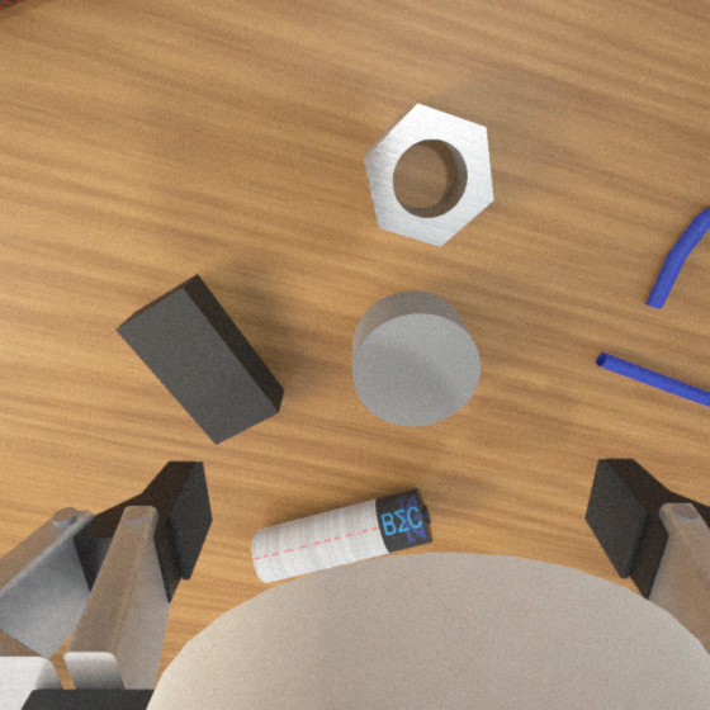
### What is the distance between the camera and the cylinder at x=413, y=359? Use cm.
14.9 cm

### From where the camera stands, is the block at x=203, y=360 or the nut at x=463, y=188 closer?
The nut

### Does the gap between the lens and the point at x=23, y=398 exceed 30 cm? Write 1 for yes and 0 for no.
0

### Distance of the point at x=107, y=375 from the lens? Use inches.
6.9 in

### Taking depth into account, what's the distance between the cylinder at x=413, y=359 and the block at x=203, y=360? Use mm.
67 mm

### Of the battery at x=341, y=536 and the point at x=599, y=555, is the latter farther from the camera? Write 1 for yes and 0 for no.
1

